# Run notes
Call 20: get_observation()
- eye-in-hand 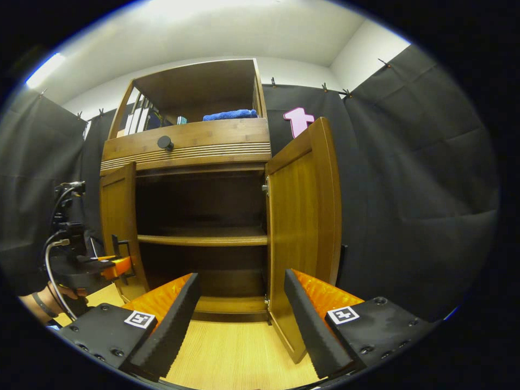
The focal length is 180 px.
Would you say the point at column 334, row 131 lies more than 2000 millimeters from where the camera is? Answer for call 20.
no
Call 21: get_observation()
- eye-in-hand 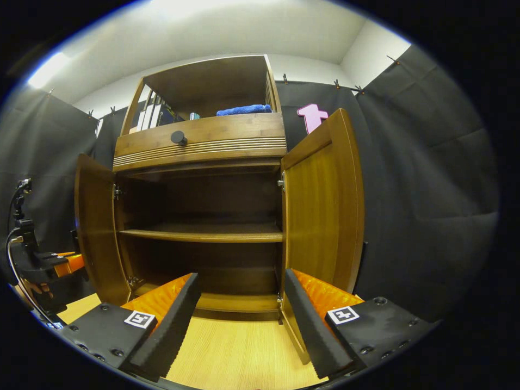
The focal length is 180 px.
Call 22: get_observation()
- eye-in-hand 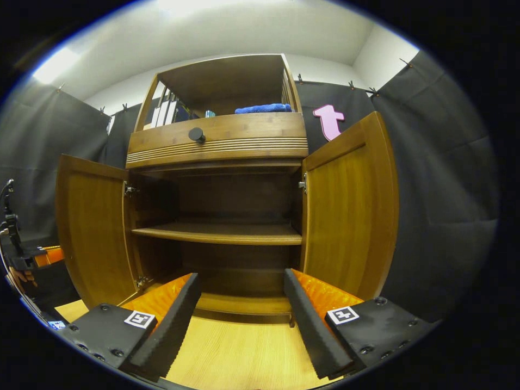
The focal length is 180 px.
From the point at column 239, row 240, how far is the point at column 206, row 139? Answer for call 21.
They're about 332 millimeters apart.
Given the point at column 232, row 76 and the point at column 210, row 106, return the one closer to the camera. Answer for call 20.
The nearer one is the point at column 232, row 76.
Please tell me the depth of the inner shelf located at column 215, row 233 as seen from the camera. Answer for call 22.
Around 519 millimeters.
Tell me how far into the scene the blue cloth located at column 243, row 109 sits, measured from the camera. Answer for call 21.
That's 496 millimeters.
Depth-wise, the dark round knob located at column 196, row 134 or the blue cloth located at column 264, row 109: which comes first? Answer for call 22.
The dark round knob is the nearer one.
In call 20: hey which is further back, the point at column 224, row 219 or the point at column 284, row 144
That's the point at column 284, row 144.
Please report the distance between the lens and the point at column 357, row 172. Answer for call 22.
It's about 200 millimeters away.
